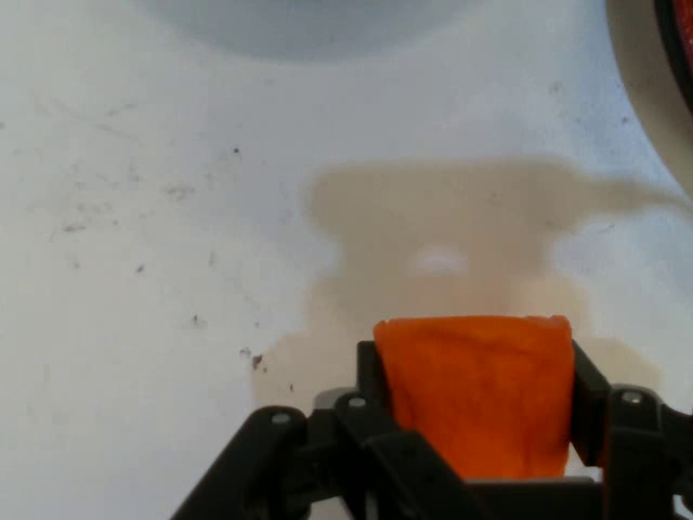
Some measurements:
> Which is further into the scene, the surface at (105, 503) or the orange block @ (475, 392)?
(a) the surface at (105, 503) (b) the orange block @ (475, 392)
(a)
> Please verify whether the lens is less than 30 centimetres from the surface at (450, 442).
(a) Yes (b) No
(a)
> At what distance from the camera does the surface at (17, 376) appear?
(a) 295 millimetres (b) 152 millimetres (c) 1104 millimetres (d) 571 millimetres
(a)
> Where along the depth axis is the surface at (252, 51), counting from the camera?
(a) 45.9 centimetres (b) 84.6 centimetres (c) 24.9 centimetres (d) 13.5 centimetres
(c)
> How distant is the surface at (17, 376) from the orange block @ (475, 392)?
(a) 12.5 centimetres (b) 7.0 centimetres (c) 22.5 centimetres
(c)
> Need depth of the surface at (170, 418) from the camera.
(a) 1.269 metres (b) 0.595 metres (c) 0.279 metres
(c)
